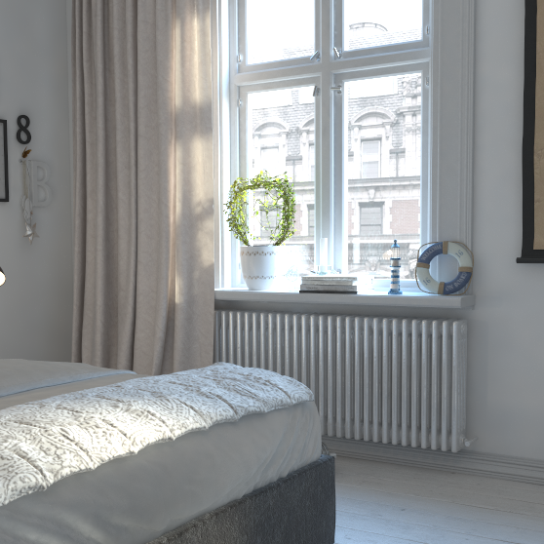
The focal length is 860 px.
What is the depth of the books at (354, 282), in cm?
389.7
